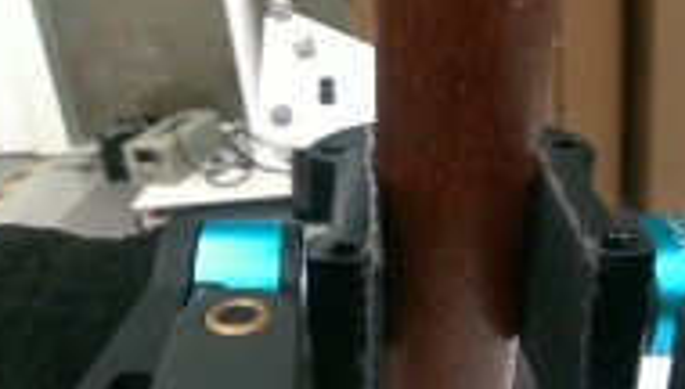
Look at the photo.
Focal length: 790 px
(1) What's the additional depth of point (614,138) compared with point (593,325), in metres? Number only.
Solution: 1.77
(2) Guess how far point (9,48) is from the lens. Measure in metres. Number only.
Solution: 2.86
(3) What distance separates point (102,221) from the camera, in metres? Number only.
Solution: 2.38
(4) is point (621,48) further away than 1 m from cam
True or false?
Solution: True
